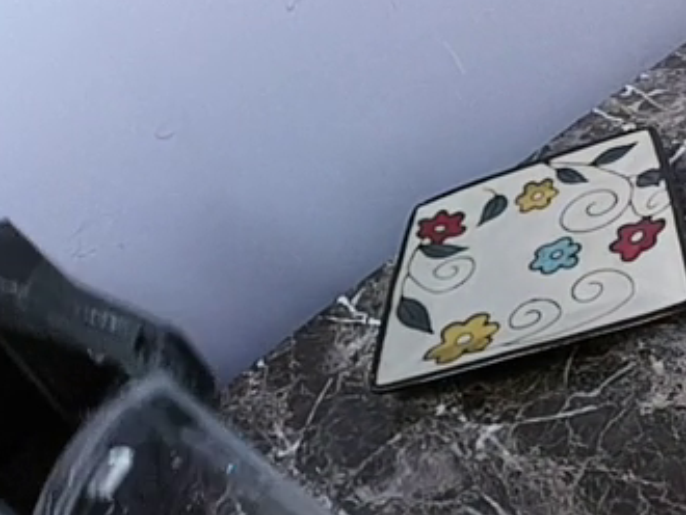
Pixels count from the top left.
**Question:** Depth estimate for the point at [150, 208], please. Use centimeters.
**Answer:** Estimated at 56.0 cm.

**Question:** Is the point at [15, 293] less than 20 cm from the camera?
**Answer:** yes

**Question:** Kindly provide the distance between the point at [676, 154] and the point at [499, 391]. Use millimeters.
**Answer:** Looks like 236 mm.

